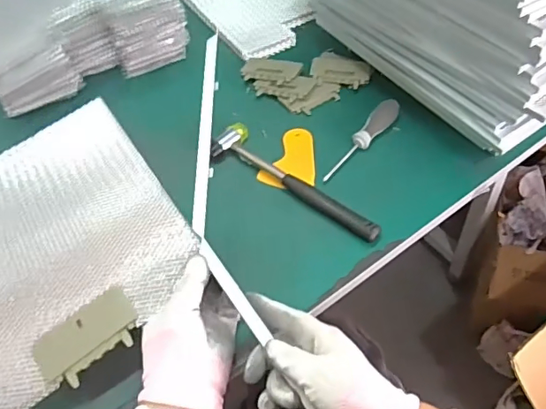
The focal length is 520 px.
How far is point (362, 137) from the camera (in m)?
0.651
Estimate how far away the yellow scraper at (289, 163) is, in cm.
66.0
